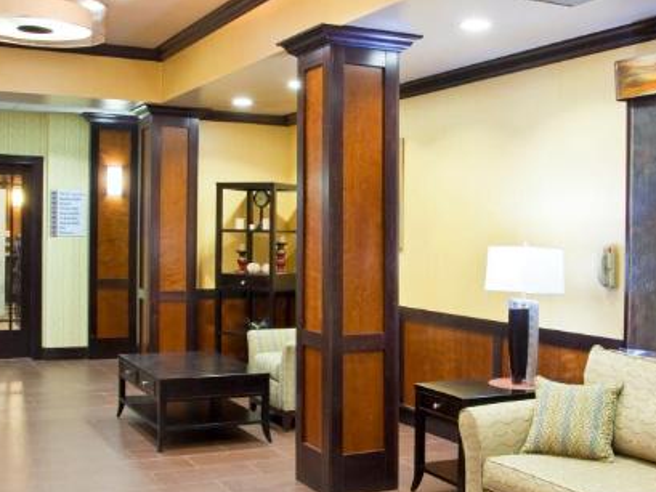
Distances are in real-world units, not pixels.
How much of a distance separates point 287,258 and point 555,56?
413 cm

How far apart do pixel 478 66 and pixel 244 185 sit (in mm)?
3238

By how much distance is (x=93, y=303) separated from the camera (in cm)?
1057

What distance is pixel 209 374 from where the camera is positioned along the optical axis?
254 inches

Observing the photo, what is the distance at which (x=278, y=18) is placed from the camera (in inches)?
244

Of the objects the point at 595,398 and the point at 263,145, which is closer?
the point at 595,398

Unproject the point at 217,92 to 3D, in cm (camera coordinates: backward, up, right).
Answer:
(-807, 130, -95)

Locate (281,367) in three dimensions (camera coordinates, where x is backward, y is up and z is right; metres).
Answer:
(-6.87, -0.91, -0.35)

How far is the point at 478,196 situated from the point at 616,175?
1393 millimetres

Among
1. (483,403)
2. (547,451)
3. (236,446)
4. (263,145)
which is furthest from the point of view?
(263,145)

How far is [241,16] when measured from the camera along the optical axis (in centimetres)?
685

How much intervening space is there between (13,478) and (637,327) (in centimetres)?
369

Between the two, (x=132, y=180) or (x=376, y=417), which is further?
(x=132, y=180)

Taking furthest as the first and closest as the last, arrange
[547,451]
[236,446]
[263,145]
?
[263,145], [236,446], [547,451]

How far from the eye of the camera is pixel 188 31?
779 centimetres

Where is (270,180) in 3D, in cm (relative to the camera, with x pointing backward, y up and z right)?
(-999, 69, -61)

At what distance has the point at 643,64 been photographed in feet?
16.1

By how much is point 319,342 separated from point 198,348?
4301 mm

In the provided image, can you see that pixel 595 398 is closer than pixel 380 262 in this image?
Yes

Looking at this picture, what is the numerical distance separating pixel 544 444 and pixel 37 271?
767cm

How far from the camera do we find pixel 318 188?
5.41 meters

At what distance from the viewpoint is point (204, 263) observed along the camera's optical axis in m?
9.62

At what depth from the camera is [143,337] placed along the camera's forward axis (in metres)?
9.08
